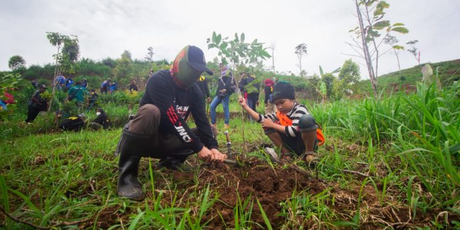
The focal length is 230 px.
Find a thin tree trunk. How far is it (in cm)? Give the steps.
Location: (242, 112)
Edge pixels: (234, 63), (246, 152)
Apparent size = √((246 − 234)² + (152 − 63)²) = 90 px
Physical size ≈ 68.5 cm
Depth = focal length × physical size ÷ apparent size = 230 × 68.5 ÷ 90 = 175.1 cm
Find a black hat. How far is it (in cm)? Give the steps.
Location: (198, 59)
Edge pixels: (188, 46), (209, 74)
Apparent size = √((209 − 188)² + (74 − 46)²) = 35 px
Physical size ≈ 21.1 cm
Depth = focal length × physical size ÷ apparent size = 230 × 21.1 ÷ 35 = 138.7 cm
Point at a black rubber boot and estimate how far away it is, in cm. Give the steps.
Location: (131, 163)
Edge pixels: (128, 198), (133, 133)
Apparent size = √((133 − 128)² + (198 − 133)²) = 65 px
Physical size ≈ 35.6 cm
Depth = focal length × physical size ÷ apparent size = 230 × 35.6 ÷ 65 = 126.0 cm
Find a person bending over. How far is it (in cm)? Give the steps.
Location: (167, 123)
Edge pixels: (129, 198), (202, 52)
Apparent size = √((202 − 129)² + (198 − 52)²) = 163 px
Physical size ≈ 98.5 cm
Depth = focal length × physical size ÷ apparent size = 230 × 98.5 ÷ 163 = 139.0 cm
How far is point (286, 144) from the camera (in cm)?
184.8
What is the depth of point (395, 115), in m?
1.758
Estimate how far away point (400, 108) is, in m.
1.784
